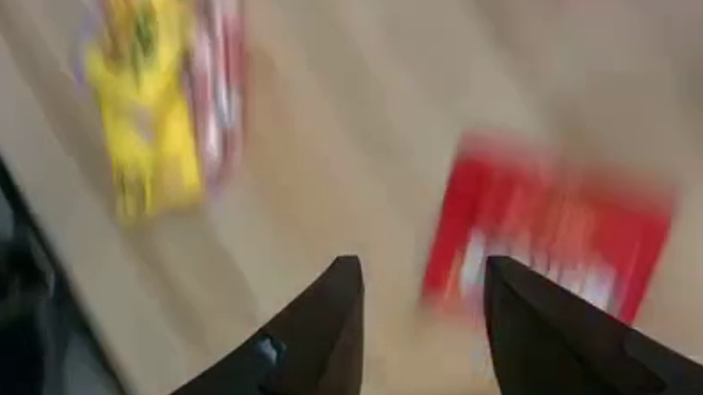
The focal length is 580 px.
Question: Which of point (305, 22) and point (646, 257) is at the front, depth-wise? Answer in a sentence.
Answer: The nearer one is point (646, 257).

Question: Determine whether point (554, 285) or point (91, 282) is closer to the camera. Answer in a sentence.
Answer: Point (554, 285) is closer to the camera.

Question: Who's closer to the camera, point (563, 226) or point (648, 386)? Answer in a sentence.
Answer: Point (648, 386) is nearer the lens.

